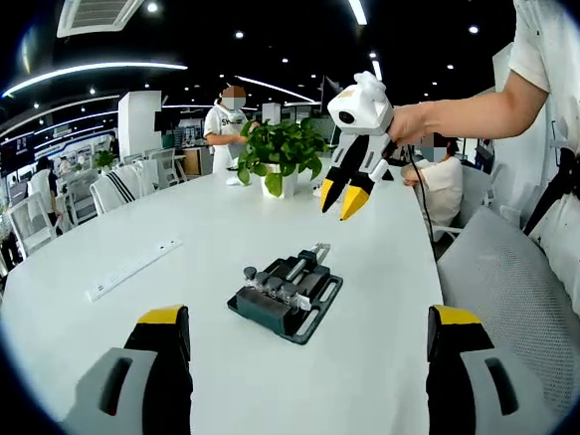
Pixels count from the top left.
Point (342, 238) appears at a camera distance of 50 cm.
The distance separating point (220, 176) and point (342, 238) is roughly 93 cm.
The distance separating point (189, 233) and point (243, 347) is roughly 38 cm.
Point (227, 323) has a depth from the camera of 27 cm.
